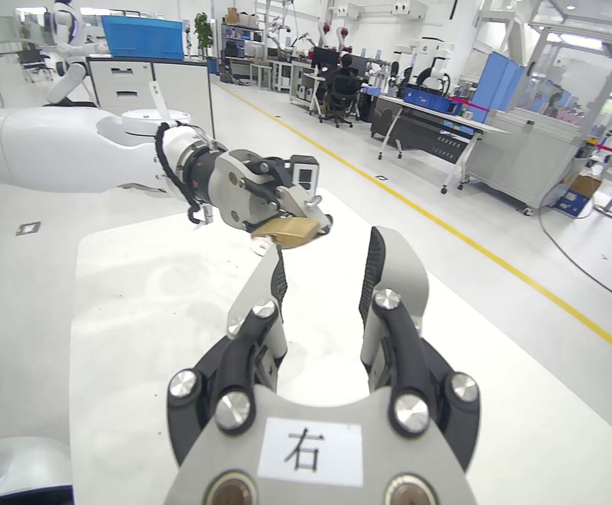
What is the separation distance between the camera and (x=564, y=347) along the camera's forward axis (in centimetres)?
122.6

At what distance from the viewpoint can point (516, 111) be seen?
242.6 centimetres

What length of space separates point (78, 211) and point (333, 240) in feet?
6.583

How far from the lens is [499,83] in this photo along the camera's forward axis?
206.12 inches

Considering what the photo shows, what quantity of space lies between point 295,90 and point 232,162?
6.313 m

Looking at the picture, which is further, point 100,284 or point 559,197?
point 559,197

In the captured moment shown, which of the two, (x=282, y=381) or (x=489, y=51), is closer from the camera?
(x=282, y=381)

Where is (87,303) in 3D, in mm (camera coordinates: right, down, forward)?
(-351, 82, 381)

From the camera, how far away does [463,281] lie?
1590 millimetres

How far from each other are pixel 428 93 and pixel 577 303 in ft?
8.553

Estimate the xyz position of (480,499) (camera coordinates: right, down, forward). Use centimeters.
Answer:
(18.5, 26.5, 22.8)

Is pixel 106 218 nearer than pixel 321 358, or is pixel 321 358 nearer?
pixel 321 358

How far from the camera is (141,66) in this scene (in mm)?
1677

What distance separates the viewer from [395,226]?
2069 millimetres

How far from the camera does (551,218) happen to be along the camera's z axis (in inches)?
99.34

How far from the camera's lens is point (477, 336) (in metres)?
0.384

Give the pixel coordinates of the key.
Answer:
(260,243)

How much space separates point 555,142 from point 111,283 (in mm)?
3553
